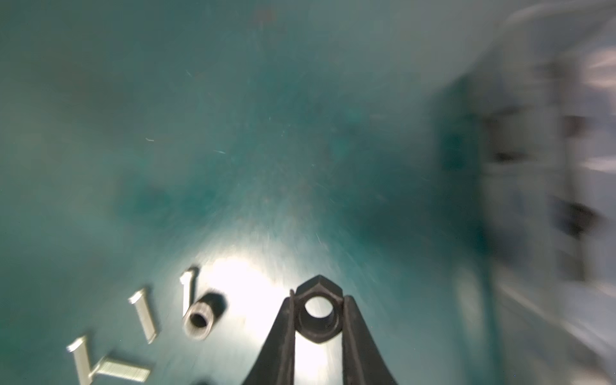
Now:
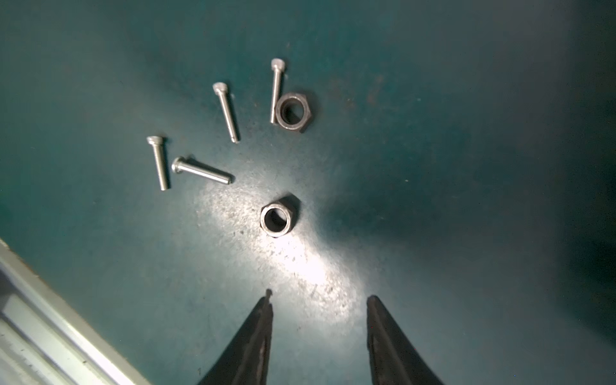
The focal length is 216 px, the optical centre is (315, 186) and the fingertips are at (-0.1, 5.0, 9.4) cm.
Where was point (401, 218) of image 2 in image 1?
out of view
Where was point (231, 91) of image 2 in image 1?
[150, 291]
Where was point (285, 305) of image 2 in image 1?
out of view
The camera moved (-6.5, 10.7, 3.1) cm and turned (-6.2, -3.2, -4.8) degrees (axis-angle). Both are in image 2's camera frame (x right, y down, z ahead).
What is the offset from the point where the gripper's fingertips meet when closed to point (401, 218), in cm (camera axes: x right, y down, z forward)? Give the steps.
Same point in image 1: out of view, so can't triangulate
Estimated depth ≈ 14.0 cm
Right of the camera ≈ 5.5 cm
Down from the camera ≈ 1.9 cm
Offset = (right, down, depth) − fingertips = (5.5, 1.9, 14.0) − (-0.1, 5.0, 9.4) = (5.6, -3.1, 4.6) cm
Between the fingers? no
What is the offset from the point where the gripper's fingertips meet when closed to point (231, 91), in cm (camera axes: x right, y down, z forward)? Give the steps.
Same point in image 1: (150, 291)
Lens distortion: small, but non-square pixels can throw off triangulation
Estimated depth ≈ 14.6 cm
Right of the camera ≈ -5.7 cm
Down from the camera ≈ -6.1 cm
Offset = (right, down, depth) − fingertips = (-5.7, -6.1, 14.6) − (-0.1, 5.0, 9.4) = (-5.6, -11.1, 5.2) cm
Between the fingers? no
